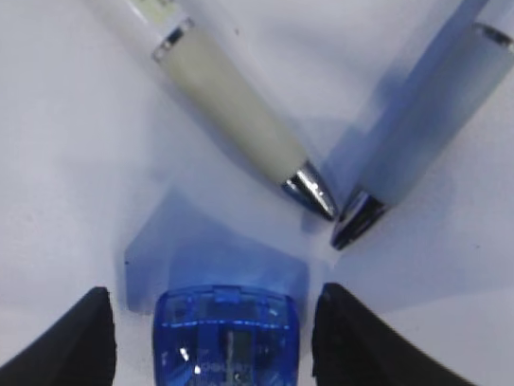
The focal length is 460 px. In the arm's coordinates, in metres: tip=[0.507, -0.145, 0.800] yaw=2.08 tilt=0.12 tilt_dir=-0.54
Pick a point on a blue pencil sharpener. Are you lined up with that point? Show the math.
Blue pencil sharpener: at (226, 357)
Where the gripper would land: (210, 298)
Offset right in the picture ≈ 0.005 m
Offset up in the picture ≈ -0.008 m
Picture right, in the arm's axes = (cos(yaw), sin(yaw)) = (cos(2.08), sin(2.08)) = (-0.487, 0.873)
Picture up, in the arm's axes = (-sin(yaw), cos(yaw)) = (-0.873, -0.487)
Move = offset right × picture right + offset up × picture up = 0.005 × (-0.487, 0.873) + (-0.008) × (-0.873, -0.487) = (0.005, 0.008) m
Target = tip + move = (0.507, -0.145) + (0.005, 0.008) = (0.512, -0.137) m
Length of the move = √(0.005² + 0.008²) = 0.009 m
Lined up (within 0.02 m)? 0.009 < 0.02, so yes
